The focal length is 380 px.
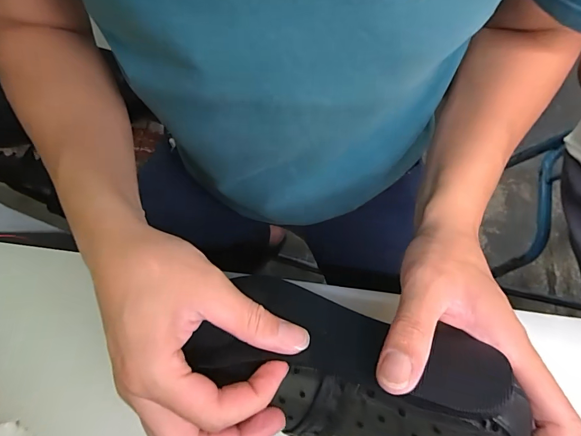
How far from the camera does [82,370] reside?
13.55 inches

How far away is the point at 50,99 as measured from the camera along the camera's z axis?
27.0 cm

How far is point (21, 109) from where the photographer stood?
287mm

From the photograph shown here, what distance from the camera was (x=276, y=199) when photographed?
374 mm

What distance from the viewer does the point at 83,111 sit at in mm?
285

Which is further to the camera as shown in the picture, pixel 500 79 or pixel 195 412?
pixel 500 79

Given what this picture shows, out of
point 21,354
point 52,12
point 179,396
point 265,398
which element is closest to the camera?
point 179,396

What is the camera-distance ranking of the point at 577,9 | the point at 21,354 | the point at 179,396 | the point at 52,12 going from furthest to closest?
the point at 21,354 → the point at 52,12 → the point at 577,9 → the point at 179,396

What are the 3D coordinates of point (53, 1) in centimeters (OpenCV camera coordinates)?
(-19.8, -18.1, 29.3)

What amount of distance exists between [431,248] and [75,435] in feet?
1.074

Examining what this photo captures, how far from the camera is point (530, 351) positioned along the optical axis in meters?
0.228

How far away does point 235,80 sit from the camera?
25.0 centimetres

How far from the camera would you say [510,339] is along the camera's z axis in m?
0.230

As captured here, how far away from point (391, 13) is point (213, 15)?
100 mm

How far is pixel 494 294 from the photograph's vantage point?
0.244 m

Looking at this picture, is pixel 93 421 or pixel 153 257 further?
pixel 93 421

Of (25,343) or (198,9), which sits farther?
(25,343)

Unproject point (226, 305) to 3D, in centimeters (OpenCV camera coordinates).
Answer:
(-3.9, 5.2, 22.8)

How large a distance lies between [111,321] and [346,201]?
272mm

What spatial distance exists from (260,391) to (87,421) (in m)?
0.208

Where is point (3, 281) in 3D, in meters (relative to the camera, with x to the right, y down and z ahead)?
(-0.271, 0.060, 0.342)

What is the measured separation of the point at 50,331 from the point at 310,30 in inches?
13.66

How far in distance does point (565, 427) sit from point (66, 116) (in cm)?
36.6
